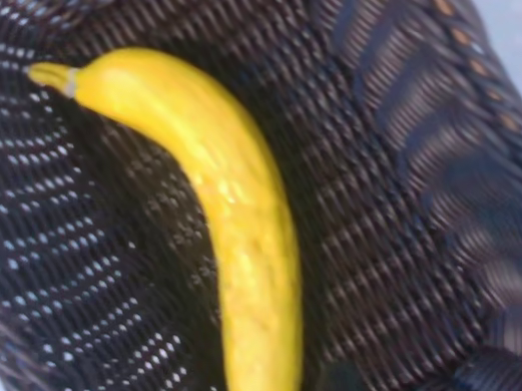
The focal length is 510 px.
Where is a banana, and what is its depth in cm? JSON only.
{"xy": [243, 252], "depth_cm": 22.8}
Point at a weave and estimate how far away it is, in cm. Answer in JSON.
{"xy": [423, 252], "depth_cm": 25.8}
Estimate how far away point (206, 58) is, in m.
0.265
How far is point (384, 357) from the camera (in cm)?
26.2
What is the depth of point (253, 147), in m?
0.233
